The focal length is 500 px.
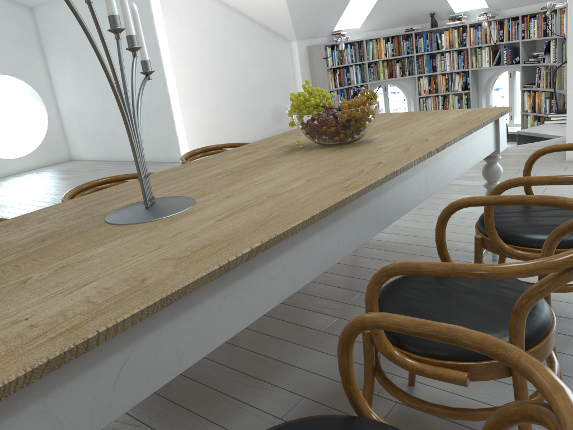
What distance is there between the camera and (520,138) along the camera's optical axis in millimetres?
5837

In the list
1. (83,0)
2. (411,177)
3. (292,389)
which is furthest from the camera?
(83,0)

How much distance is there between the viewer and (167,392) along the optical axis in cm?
193

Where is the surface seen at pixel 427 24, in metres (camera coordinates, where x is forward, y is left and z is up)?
(9.14, -2.59, 3.24)

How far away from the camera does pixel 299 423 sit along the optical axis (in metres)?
0.96

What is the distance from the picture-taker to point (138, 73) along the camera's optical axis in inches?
279

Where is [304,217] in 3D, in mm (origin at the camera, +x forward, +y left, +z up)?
(1196, -42, -42)

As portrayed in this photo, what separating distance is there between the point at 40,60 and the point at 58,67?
16.6 inches

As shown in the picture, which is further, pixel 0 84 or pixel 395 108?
pixel 395 108

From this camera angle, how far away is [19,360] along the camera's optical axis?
0.73m

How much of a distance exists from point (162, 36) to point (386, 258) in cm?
498

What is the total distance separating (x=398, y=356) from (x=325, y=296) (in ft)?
4.35

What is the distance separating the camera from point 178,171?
2.01 m

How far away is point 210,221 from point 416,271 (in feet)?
1.72

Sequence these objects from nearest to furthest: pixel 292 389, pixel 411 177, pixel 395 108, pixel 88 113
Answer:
pixel 411 177, pixel 292 389, pixel 88 113, pixel 395 108

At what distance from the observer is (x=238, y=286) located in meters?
1.08

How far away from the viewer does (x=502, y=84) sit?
89.2 feet

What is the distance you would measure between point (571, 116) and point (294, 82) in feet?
16.8

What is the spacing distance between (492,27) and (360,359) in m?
7.88

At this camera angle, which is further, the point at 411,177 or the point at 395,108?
the point at 395,108

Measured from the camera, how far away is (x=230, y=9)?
24.1 ft

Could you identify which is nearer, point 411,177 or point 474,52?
point 411,177

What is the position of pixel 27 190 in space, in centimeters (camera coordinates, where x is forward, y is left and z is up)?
(668, 348, 13)
